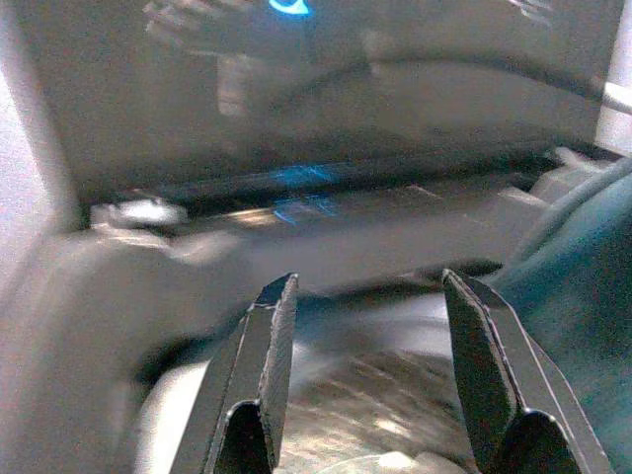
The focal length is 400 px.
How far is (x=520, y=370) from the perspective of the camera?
0.071 m

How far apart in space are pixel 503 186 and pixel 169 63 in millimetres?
262

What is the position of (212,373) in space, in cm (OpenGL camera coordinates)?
(-2.0, -2.5, -7.4)

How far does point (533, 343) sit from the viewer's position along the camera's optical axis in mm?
77

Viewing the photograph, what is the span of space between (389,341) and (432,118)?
0.222 m

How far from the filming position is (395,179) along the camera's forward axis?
31.5 centimetres

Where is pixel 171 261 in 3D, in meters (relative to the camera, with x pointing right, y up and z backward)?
(-0.095, -0.016, -0.261)

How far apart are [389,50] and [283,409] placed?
27.3 cm

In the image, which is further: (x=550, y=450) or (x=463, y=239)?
(x=463, y=239)

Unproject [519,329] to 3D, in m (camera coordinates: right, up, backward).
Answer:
(0.039, -0.018, -0.079)

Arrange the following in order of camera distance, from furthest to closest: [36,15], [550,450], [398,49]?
1. [398,49]
2. [36,15]
3. [550,450]

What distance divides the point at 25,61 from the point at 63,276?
12.4 centimetres

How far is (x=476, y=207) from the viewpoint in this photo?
0.319m

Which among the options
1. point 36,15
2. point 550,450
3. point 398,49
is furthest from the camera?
point 398,49

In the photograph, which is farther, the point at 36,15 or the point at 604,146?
the point at 604,146

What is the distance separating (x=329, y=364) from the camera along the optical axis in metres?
0.412

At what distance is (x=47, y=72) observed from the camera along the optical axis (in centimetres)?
23.3

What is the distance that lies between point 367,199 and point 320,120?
0.069 metres

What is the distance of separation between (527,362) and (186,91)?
0.831 ft

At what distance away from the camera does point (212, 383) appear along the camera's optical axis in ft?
0.236

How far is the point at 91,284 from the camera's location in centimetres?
23.0

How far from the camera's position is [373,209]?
308mm

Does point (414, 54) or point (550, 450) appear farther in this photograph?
point (414, 54)
